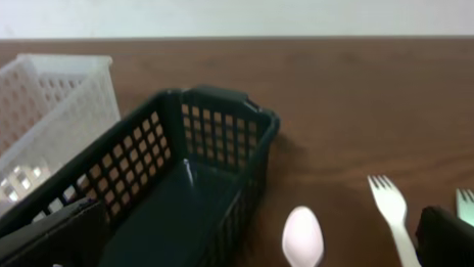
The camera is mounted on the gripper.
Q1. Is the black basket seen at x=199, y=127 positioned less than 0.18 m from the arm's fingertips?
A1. No.

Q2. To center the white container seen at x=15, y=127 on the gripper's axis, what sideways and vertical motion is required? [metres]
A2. 0.279 m left, then 0.105 m down.

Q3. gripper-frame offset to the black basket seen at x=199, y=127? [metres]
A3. 0.062 m left, then 0.087 m down, then 0.225 m forward.

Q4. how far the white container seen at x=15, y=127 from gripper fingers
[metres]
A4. ~0.394 m.

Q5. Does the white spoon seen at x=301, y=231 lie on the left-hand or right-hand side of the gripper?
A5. Right.

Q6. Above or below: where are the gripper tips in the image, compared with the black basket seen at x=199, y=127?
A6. Below.

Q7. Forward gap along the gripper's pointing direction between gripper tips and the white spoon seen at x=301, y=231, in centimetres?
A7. ~13.6 cm.

